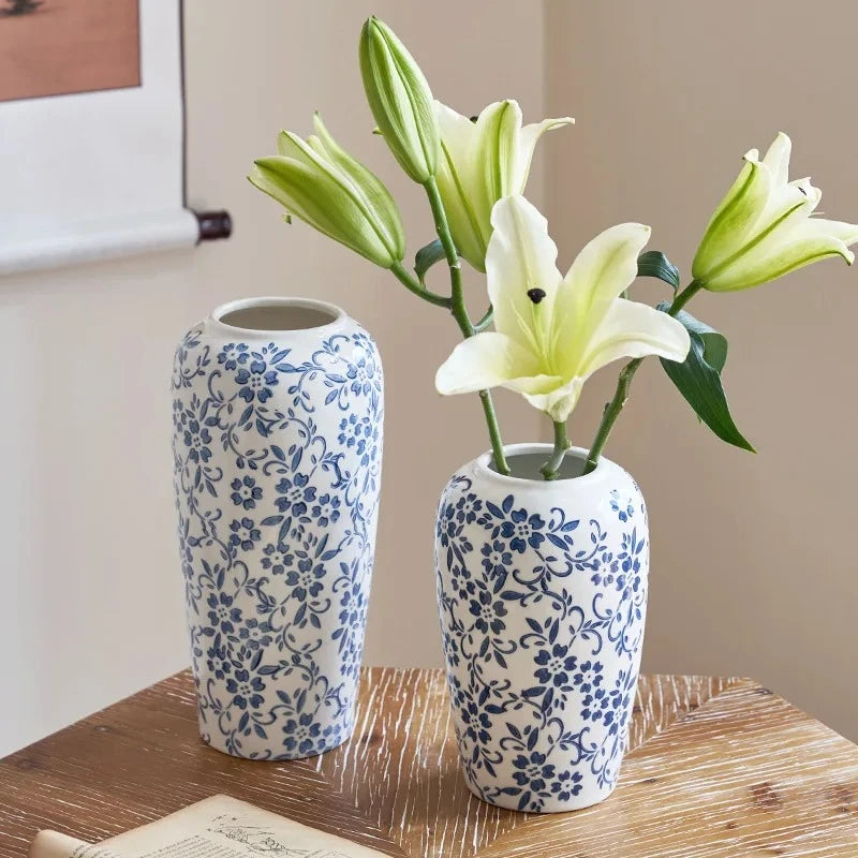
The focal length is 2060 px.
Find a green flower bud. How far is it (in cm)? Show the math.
Position in the image: (399, 100)
Endpoints: (369, 18), (427, 179)
Size in the image = sqrt((427 - 369)^2 + (179 - 18)^2) = 171 px
Real size ≈ 11.1 cm
Depth = focal length * real size / size in the image = 2060 * 11.1 / 171 = 133.7 cm
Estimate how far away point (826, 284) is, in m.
1.87
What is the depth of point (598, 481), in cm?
137.3
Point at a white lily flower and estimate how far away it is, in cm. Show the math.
Position in the image: (558, 314)
Endpoints: (435, 376), (635, 276)
Size in the image = sqrt((635 - 435)^2 + (376 - 276)^2) = 224 px
Real size ≈ 14.3 cm
Depth = focal length * real size / size in the image = 2060 * 14.3 / 224 = 131.5 cm
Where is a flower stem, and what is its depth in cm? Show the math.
Position in the image: (462, 313)
Endpoints: (430, 176), (505, 474)
Size in the image = sqrt((505 - 430)^2 + (474 - 176)^2) = 307 px
Real size ≈ 20.5 cm
Depth = focal length * real size / size in the image = 2060 * 20.5 / 307 = 137.6 cm
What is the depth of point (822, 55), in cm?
183.9
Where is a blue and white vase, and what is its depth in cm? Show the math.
Position in the image: (276, 520)
Endpoints: (276, 758), (279, 298)
Size in the image = sqrt((279 - 276)^2 + (758 - 298)^2) = 460 px
Real size ≈ 32.3 cm
Depth = focal length * real size / size in the image = 2060 * 32.3 / 460 = 144.6 cm
